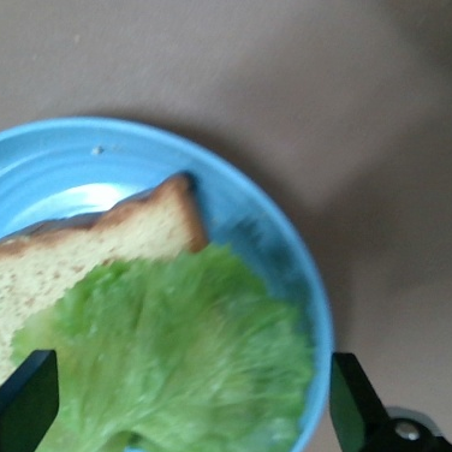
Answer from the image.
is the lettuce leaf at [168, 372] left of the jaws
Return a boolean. true
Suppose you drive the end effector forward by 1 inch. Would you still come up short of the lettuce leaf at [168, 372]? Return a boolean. false
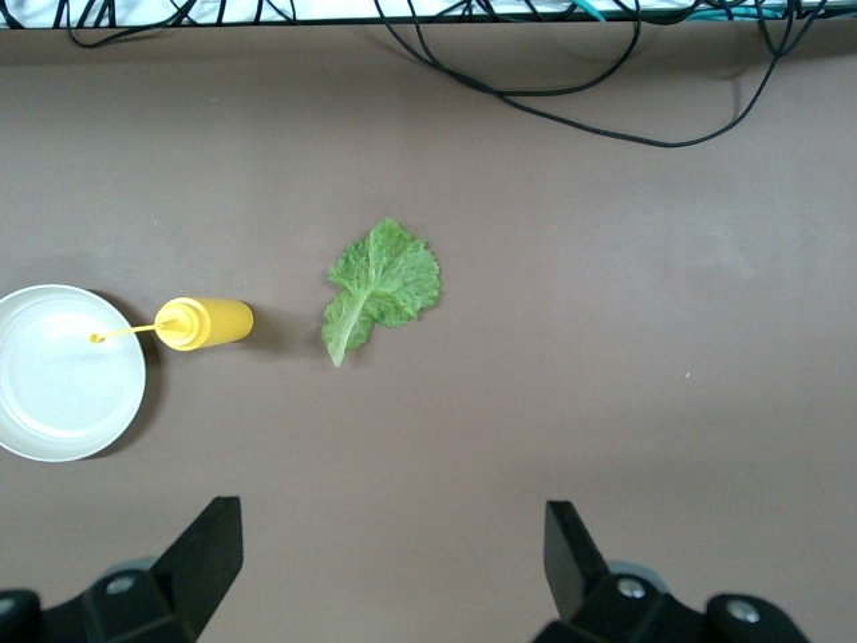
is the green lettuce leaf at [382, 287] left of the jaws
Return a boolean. true
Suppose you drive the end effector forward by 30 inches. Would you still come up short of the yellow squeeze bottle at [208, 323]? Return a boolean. false
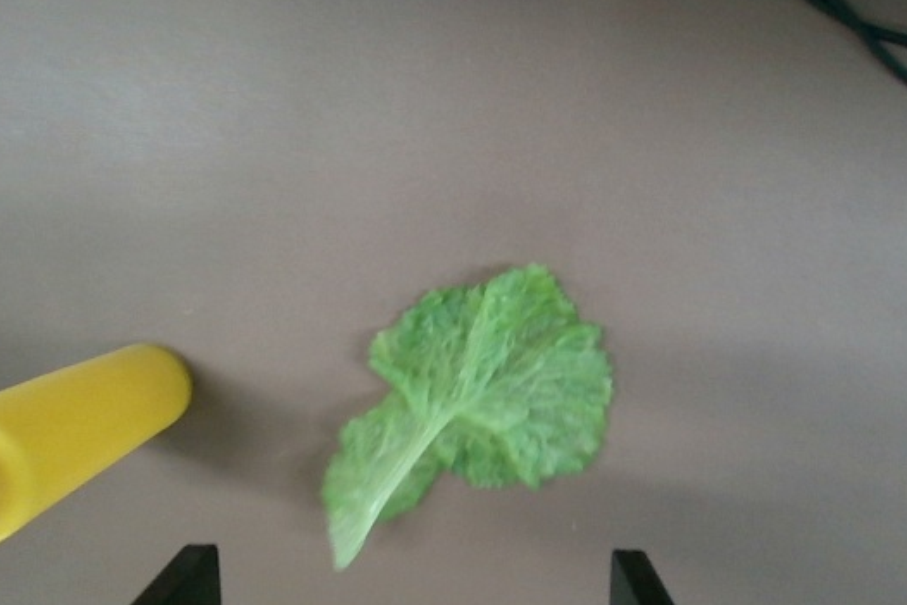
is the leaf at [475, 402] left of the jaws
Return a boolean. false
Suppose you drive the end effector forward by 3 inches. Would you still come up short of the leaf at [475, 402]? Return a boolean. true
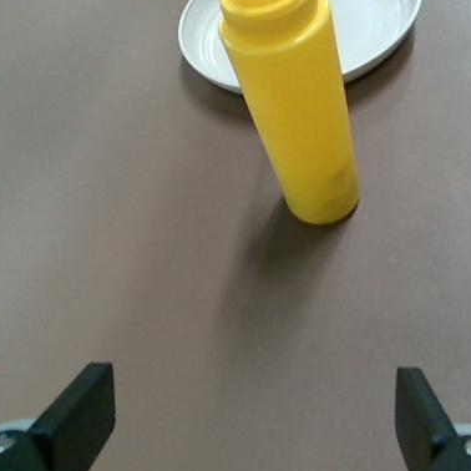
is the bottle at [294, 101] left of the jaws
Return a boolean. false
